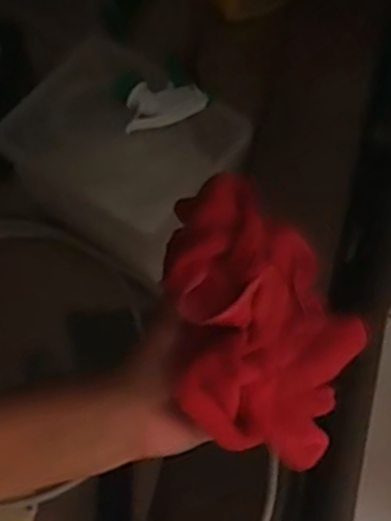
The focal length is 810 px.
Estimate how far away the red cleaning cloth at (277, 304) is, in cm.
46.2
